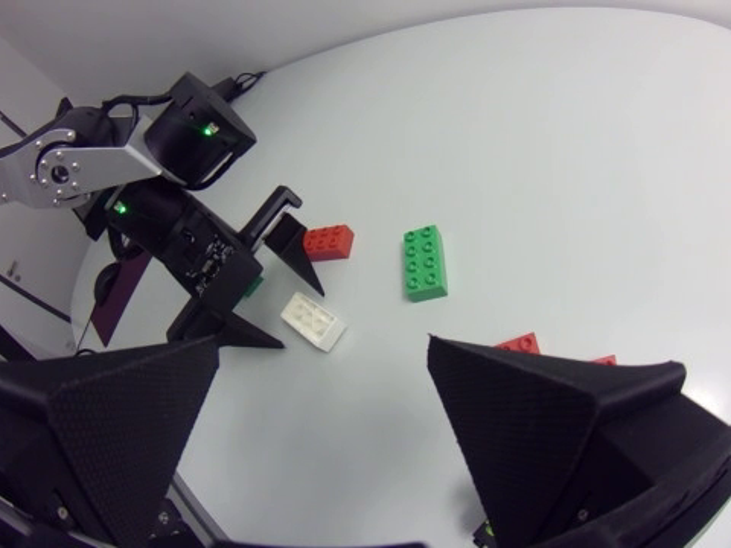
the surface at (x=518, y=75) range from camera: 370 millimetres
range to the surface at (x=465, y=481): 207 millimetres
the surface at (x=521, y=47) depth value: 392 millimetres
